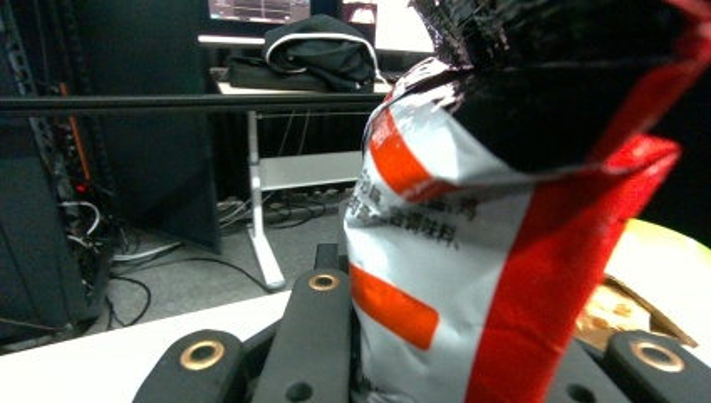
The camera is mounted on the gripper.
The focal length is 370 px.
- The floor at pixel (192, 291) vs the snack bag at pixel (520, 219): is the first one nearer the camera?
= nope
